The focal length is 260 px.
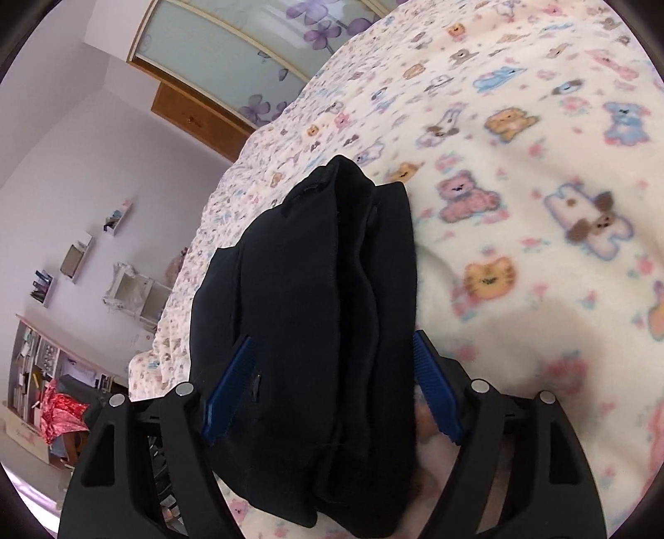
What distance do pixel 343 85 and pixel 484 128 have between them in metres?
0.50

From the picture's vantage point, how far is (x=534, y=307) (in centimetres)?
7.1

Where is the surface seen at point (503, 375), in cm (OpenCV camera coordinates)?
(6.0, 3.7, 6.9)

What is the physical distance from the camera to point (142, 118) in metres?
2.26

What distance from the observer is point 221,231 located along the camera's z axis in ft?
2.13

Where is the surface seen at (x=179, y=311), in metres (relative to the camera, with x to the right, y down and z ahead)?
(-0.451, 0.124, 0.653)

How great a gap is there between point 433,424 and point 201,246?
85.9cm

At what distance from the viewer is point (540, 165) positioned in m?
0.09

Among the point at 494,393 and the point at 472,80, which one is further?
the point at 472,80

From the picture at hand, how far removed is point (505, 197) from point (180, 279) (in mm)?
926

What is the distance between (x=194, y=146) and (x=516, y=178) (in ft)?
12.13

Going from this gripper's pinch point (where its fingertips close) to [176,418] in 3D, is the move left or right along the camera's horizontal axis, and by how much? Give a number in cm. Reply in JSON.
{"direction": "left", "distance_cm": 4.5}

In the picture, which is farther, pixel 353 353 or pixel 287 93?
pixel 287 93

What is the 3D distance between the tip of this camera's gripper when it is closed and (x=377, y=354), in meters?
0.03

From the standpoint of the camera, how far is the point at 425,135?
169 mm

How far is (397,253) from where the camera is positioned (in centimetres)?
13.0

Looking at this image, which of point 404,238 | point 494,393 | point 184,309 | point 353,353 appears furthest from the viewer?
point 184,309

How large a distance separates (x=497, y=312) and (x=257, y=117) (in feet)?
8.27

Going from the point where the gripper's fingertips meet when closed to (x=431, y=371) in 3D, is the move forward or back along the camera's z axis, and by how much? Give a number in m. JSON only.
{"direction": "back", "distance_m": 0.047}

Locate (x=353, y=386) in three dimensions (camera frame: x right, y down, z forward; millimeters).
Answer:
(9, 50, 103)

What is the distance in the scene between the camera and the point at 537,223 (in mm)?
82

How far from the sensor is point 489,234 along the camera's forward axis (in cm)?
10.1

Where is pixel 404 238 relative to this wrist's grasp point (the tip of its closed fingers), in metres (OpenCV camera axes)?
(0.037, -0.053, 0.003)

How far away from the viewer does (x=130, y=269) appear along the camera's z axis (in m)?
1.72

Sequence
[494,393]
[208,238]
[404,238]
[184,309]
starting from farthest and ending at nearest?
[208,238]
[184,309]
[404,238]
[494,393]

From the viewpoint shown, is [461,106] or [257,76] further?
[257,76]

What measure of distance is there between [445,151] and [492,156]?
0.128 ft
